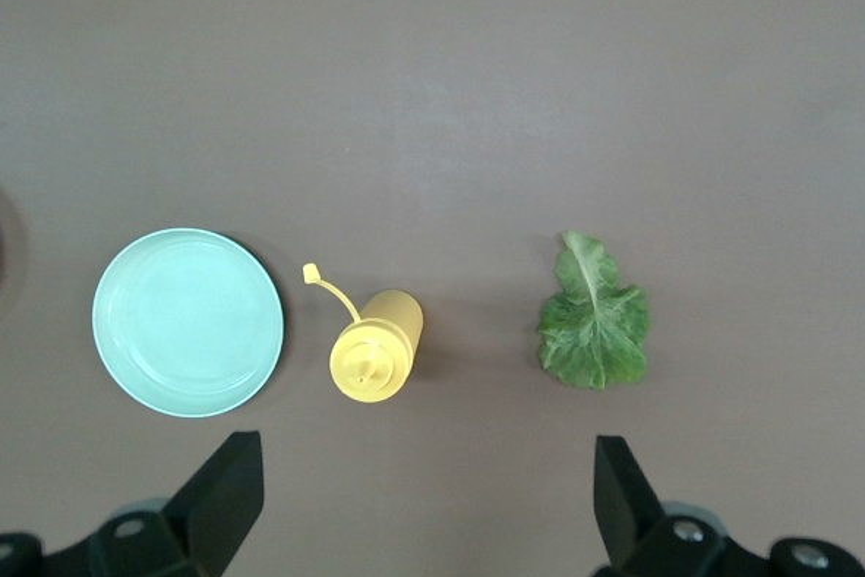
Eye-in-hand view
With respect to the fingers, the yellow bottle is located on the left.
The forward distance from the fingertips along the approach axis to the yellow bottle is twenty-six centimetres.
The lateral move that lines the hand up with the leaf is fourteen centimetres to the right.
